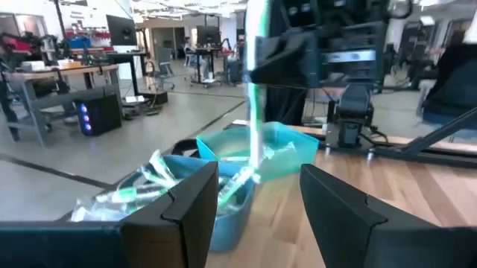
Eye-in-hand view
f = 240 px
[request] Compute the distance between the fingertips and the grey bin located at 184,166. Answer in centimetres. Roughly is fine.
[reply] 38
